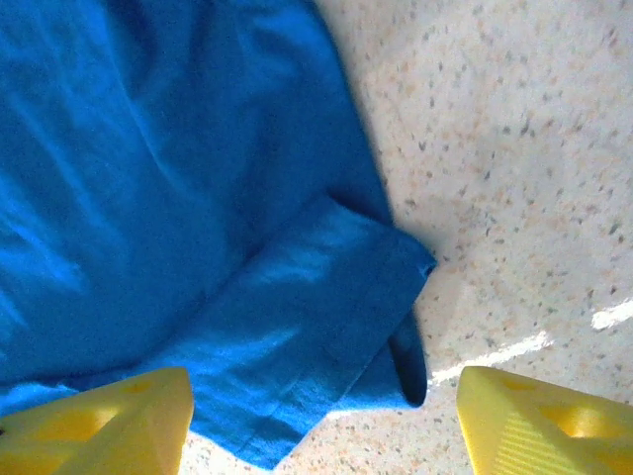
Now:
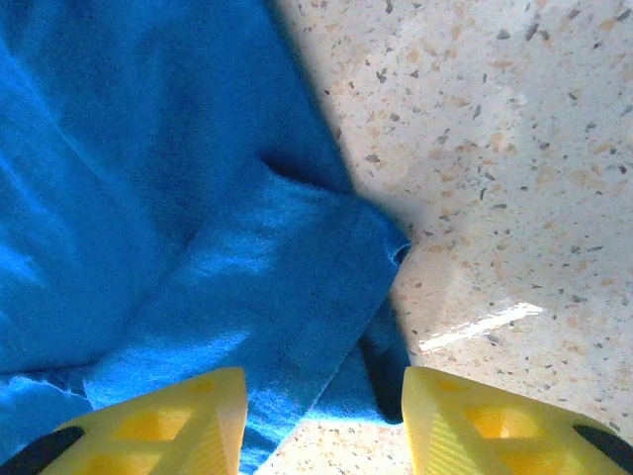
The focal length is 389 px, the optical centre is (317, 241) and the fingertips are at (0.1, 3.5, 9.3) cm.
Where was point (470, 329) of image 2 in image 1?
[473, 333]
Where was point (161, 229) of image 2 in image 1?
[229, 243]
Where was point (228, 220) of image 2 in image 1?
[297, 238]
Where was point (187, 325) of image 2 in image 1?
[244, 323]
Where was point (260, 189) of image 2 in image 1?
[325, 216]
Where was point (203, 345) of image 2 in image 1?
[255, 341]
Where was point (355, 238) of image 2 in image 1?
[393, 258]
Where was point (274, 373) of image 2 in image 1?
[315, 364]
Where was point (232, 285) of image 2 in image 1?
[289, 290]
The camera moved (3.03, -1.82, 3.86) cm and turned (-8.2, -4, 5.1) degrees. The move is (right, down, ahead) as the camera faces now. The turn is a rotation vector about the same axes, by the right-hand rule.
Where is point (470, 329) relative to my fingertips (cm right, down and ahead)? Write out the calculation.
Same point in image 1: (473, 333)
Lens distortion: small
Without the rotation = (473, 333) rotated by (8.2, 4, -5.1) degrees = (507, 262)
Parallax in y = 262 - 329 = -67 px
Pixels from centre = 262 - 241 = 21 px
Depth = (focal length * move down - pixels from centre * move ahead) / parallax = (389 * (-1.82) - 21 * 3.86) / (-67) = (-707.98 - 81.06) / (-67) = -789.04 / (-67) = 11.8 cm
Right of the camera = (x - centre x) * depth / focal length = (470 - 317) * 11.8 / 389 = 4.6 cm
Down from the camera = (y - centre y) * depth / focal length = (329 - 241) * 11.8 / 389 = 2.7 cm
Offset = (right, down, depth) - fingertips = (4.6, 2.7, 11.8) - (0.1, 3.5, 9.3) = (4.5, -0.8, 2.5) cm
Would the fingertips close on that exact spot? no
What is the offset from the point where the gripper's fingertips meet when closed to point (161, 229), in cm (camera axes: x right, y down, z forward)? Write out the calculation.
Same point in image 1: (229, 243)
Lens distortion: small
Without the rotation = (229, 243) rotated by (8.2, 4, -5.1) degrees = (255, 194)
Parallax in x = 255 - 161 = 94 px
Pixels from centre = 255 - 317 = -62 px
Depth = (focal length * move right - pixels from centre * move ahead) / parallax = (389 * 3.03 - (-62) * 3.86) / 94 = (1178.67 - (-239.32)) / 94 = 1417.99 / 94 = 15.1 cm
Right of the camera = (x - centre x) * depth / focal length = (161 - 317) * 15.1 / 389 = -6.1 cm
Down from the camera = (y - centre y) * depth / focal length = (229 - 241) * 15.1 / 389 = -0.5 cm
Offset = (right, down, depth) - fingertips = (-6.1, -0.5, 15.1) - (0.1, 3.5, 9.3) = (-6.2, -4.0, 5.8) cm
Would the fingertips close on that exact spot? no
